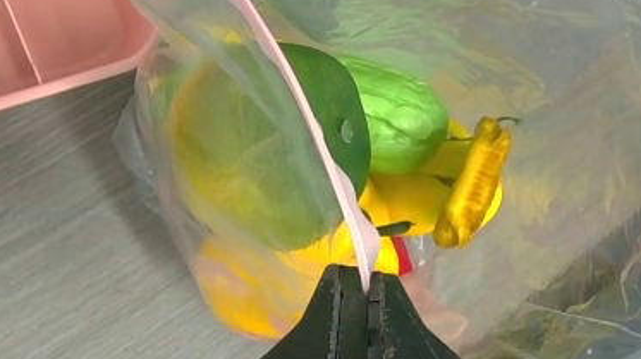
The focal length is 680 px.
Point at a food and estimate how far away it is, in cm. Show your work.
Position in the image: (406, 112)
Edge pixels: (388, 68), (417, 167)
Size in pixels = sqrt((417 - 388)^2 + (167 - 68)^2) = 103 px
Real size: about 4.3 cm
Distance = focal length * real size / size in pixels = 680 * 4.3 / 103 = 28.4 cm
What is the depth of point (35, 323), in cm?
37.4
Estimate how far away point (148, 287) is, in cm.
40.1
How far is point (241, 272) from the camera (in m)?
0.27
